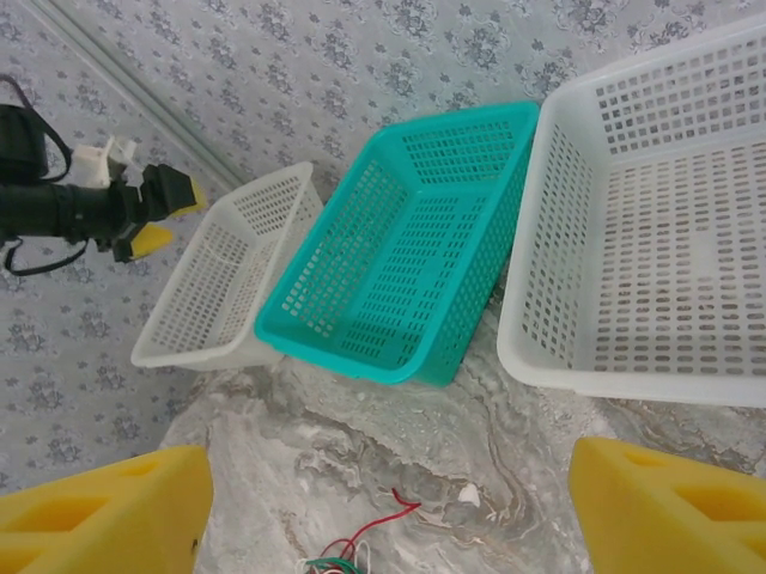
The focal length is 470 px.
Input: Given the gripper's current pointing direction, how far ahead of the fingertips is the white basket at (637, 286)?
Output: 31.8 centimetres along the approach axis.
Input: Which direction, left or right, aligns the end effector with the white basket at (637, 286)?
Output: Right, no doubt.
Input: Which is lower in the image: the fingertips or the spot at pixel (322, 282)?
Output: In the image, the fingertips appear lower than the spot at pixel (322, 282).
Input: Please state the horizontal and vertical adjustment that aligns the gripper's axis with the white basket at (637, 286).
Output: You'd move 23.3 centimetres to the right and 11.0 centimetres down.
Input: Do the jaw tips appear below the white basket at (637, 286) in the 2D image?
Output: Yes.
